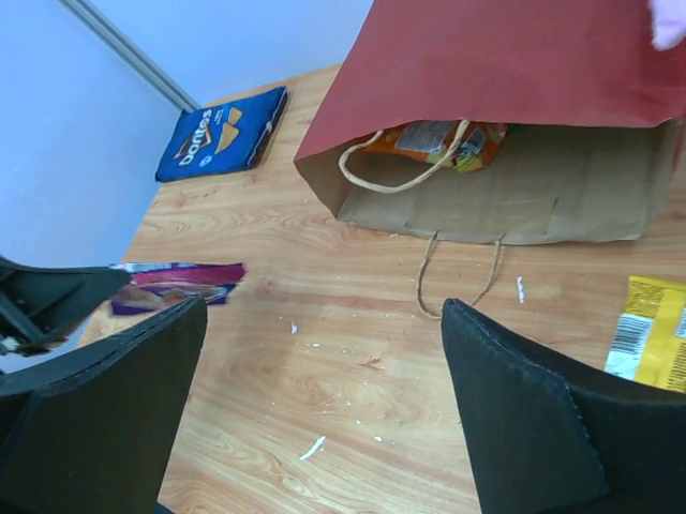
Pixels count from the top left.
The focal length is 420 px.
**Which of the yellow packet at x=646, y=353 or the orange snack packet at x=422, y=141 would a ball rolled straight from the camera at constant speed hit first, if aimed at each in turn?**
the yellow packet

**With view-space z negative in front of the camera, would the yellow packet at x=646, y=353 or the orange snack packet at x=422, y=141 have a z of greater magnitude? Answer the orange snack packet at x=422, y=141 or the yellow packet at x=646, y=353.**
the orange snack packet

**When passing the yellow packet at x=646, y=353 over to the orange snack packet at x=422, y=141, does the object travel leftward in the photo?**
yes

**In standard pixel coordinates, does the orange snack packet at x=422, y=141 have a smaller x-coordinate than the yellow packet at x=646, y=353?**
yes

